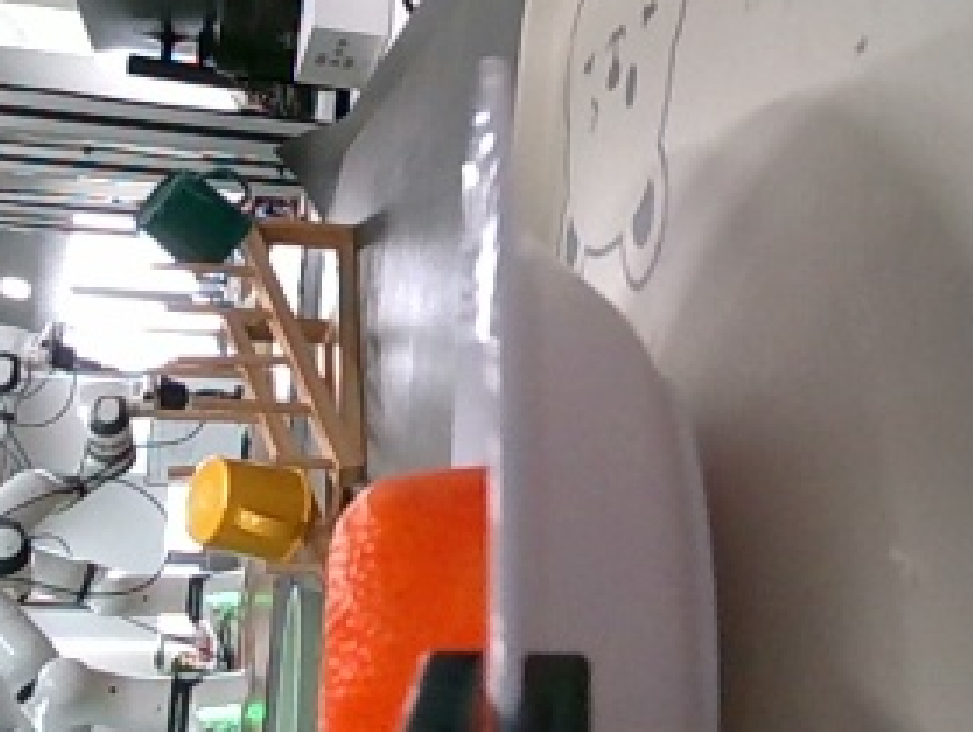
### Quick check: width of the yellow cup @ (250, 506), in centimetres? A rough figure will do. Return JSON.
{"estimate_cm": 6}

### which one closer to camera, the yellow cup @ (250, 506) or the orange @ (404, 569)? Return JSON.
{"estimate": "orange"}

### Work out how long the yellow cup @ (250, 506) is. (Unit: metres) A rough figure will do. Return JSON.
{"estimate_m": 0.09}

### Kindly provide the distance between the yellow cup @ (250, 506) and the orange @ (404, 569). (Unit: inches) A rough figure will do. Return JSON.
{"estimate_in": 31}

